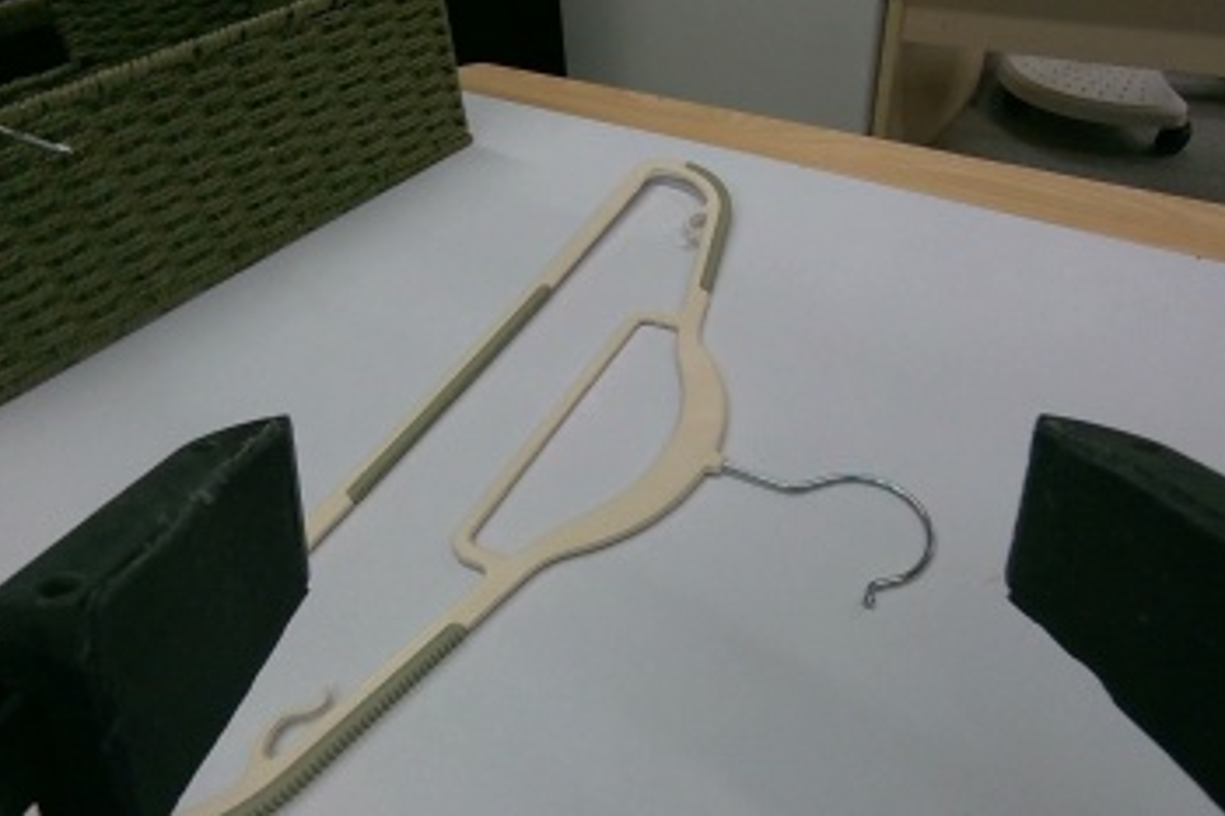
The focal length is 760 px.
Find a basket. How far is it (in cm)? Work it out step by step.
Position in the image: (29, 246)
Opposite edges: (97, 76), (177, 300)
Apparent size = sqrt((177 - 97)**2 + (300 - 76)**2) = 238 px
True size ~ 11.5 cm
Distance from the camera = focal length * true size / apparent size = 760 * 11.5 / 238 = 36.7 cm
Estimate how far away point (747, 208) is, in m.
0.425
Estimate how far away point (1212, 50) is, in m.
1.106
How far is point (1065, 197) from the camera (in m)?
0.431
